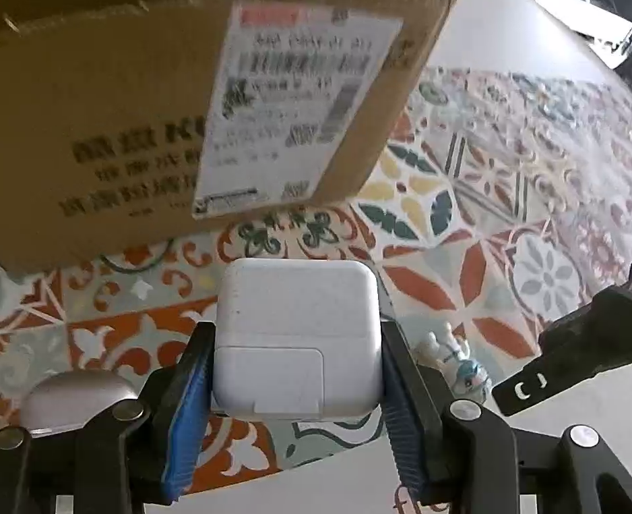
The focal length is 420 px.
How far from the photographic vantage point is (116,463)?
0.063m

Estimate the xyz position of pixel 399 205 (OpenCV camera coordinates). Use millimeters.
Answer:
(59, -36, 287)

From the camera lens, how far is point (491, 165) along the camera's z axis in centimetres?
33.5

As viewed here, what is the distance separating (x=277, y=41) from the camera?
13.7cm

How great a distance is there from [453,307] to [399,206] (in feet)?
0.264

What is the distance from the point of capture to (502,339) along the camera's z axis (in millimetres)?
254

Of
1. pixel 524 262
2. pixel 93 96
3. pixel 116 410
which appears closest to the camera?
pixel 116 410

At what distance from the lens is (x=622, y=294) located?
0.110 metres

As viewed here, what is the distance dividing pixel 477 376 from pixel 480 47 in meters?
0.425

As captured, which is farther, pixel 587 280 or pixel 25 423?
pixel 587 280

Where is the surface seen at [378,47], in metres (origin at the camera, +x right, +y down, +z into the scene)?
(0.028, -0.089, 0.160)

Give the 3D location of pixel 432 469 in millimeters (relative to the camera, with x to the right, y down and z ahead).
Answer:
(23, 41, 71)

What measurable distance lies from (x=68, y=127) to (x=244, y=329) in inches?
4.01

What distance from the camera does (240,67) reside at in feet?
0.464

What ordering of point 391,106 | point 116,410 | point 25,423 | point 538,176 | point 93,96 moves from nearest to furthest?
point 116,410 → point 93,96 → point 25,423 → point 391,106 → point 538,176

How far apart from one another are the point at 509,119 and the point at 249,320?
0.385 metres

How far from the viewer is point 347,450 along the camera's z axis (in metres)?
0.202

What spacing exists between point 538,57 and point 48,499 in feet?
2.179

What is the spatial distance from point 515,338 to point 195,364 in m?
0.232

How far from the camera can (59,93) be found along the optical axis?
0.375 ft

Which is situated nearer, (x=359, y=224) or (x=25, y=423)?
(x=25, y=423)

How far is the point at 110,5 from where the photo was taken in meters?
0.211
